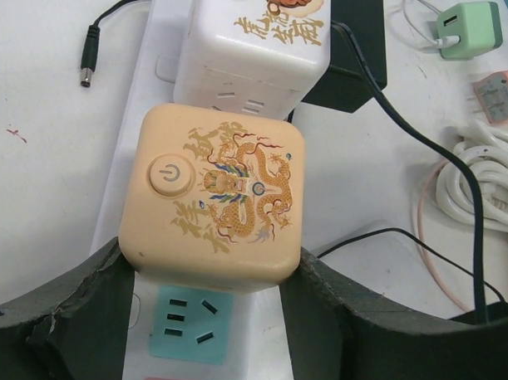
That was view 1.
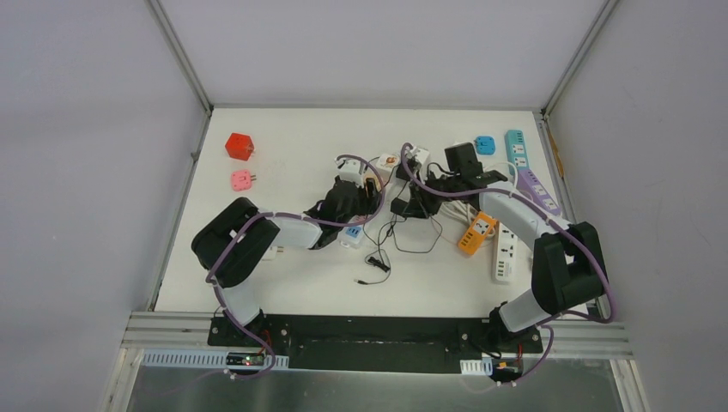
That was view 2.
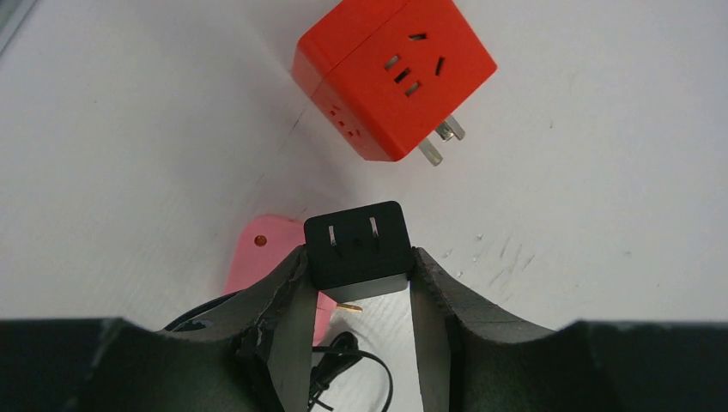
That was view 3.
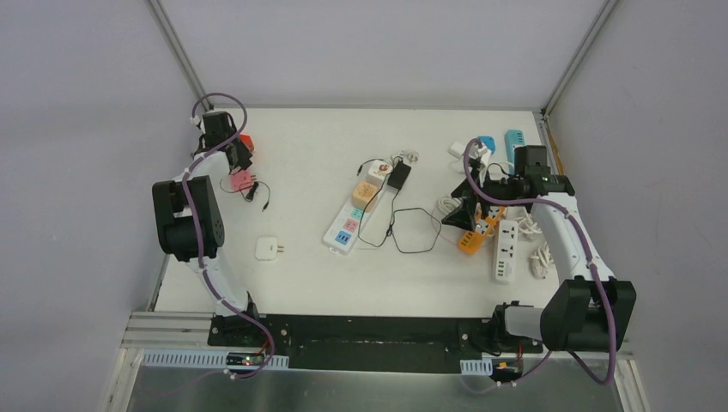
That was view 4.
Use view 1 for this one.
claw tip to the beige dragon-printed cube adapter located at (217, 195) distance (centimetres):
4.1
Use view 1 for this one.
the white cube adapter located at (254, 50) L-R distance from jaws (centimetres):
right: 1.7
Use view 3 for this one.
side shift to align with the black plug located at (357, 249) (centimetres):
left: 0.2
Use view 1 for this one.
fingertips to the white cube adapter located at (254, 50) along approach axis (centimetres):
5.4
